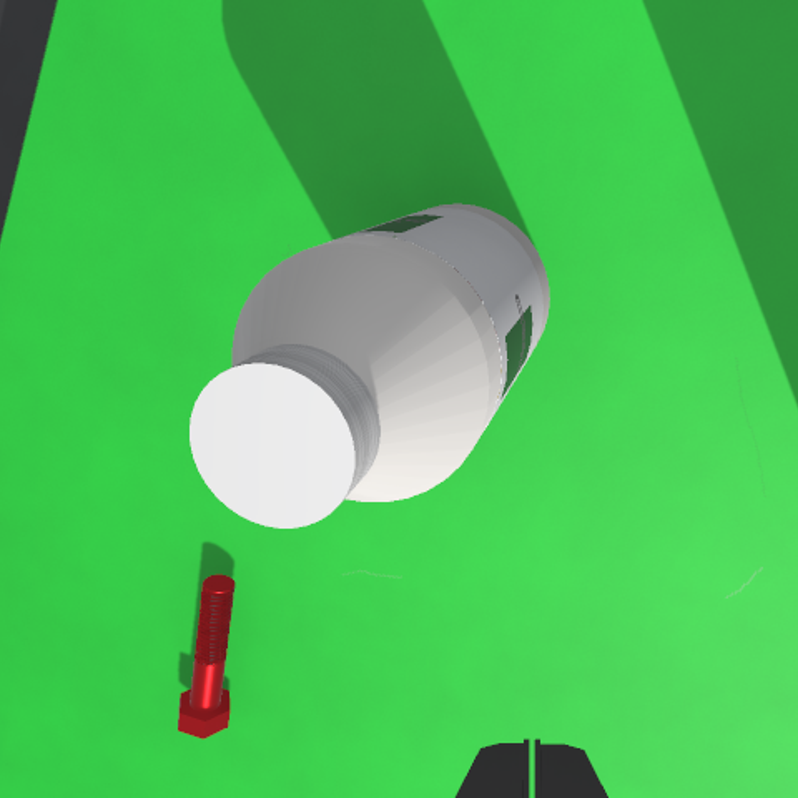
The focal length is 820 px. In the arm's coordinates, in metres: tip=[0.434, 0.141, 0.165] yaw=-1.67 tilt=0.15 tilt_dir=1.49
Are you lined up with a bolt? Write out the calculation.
Bolt: at (210, 662)
Spot straight below the gripper: (615, 377)
Gap right in the image: about -0.149 m
Gap up in the image: about -0.116 m
Image right, in the arm's axes = (cos(yaw), sin(yaw)) = (cos(-1.67), sin(-1.67)) = (-0.099, -0.995)
Image up, in the arm's axes = (-sin(yaw), cos(yaw)) = (0.995, -0.099)
Move = gap right * image right + gap up * image up = -0.149 * (-0.099, -0.995) + (-0.116) * (0.995, -0.099) = (-0.101, 0.160) m
Goal = tip + move = (0.434, 0.141) + (-0.101, 0.160) = (0.333, 0.301) m
Length of the move = sqrt((-0.101)^2 + 0.160^2) = 0.189 m
Lined up (within 0.02 m)? 0.189 >= 0.02, so no
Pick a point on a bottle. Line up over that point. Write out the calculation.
Bottle: at (369, 364)
Spot straight below the gripper: (615, 377)
Gap right in the image: about -0.039 m
Gap up in the image: about 0.035 m
Image right, in the arm's axes = (cos(yaw), sin(yaw)) = (cos(-1.67), sin(-1.67)) = (-0.099, -0.995)
Image up, in the arm's axes = (-sin(yaw), cos(yaw)) = (0.995, -0.099)
Move = gap right * image right + gap up * image up = -0.039 * (-0.099, -0.995) + 0.035 * (0.995, -0.099) = (0.039, 0.035) m
Goal = tip + move = (0.434, 0.141) + (0.039, 0.035) = (0.473, 0.176) m
Length of the move = sqrt(0.039^2 + 0.035^2) = 0.052 m
Lined up before moving (within 0.02 m)? 0.052 >= 0.02, so no
